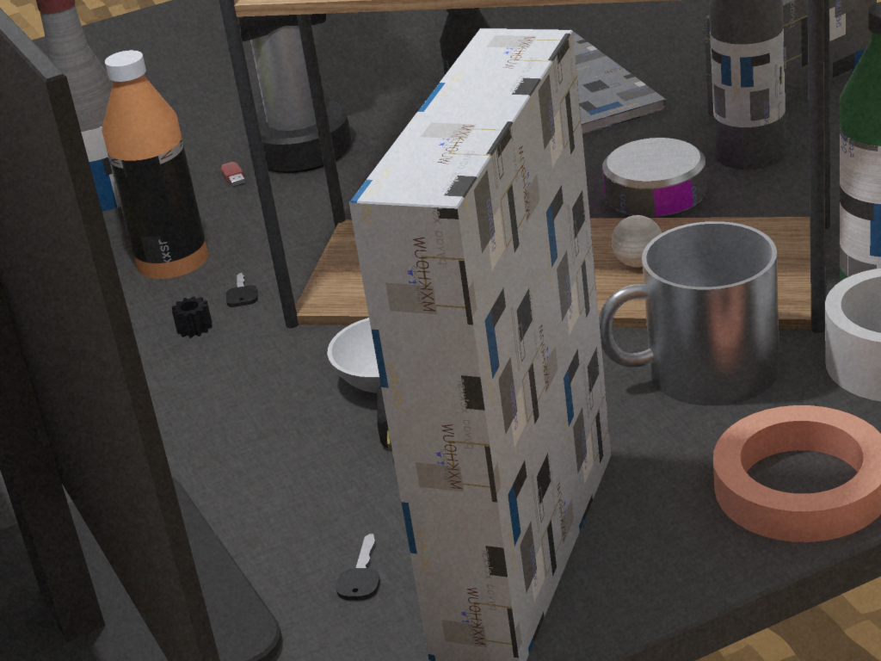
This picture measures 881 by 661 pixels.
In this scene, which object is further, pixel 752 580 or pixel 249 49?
pixel 249 49

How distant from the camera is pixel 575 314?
3.386 ft

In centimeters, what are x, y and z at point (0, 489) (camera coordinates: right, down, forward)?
(-30.8, 11.1, 120.0)

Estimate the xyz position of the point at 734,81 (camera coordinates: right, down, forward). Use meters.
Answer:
(0.243, -0.206, 1.416)

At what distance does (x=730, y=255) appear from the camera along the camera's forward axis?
47.57 inches

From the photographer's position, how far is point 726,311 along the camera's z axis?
1.136 metres

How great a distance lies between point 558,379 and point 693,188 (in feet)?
1.437

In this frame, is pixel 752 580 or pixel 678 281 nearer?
pixel 752 580

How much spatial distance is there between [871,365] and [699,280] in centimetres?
14.3

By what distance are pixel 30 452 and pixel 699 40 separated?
94.1cm

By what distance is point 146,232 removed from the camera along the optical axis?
4.600ft

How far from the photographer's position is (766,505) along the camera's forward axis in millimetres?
1043

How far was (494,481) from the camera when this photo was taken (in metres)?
0.907

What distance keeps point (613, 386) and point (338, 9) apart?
32.5 cm

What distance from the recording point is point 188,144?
164.0cm

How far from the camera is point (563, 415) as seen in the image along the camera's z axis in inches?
40.38
